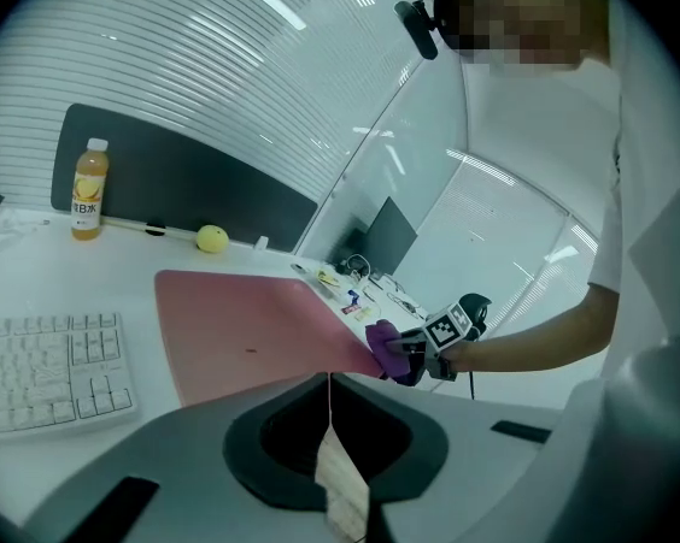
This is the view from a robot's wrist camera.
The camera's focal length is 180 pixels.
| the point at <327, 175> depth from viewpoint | 690 millimetres. |
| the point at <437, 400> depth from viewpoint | 64 millimetres. |
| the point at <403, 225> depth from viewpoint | 1061 millimetres. |
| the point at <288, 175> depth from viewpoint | 578 millimetres. |
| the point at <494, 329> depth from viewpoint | 1306 millimetres. |
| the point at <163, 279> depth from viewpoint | 256 millimetres. |
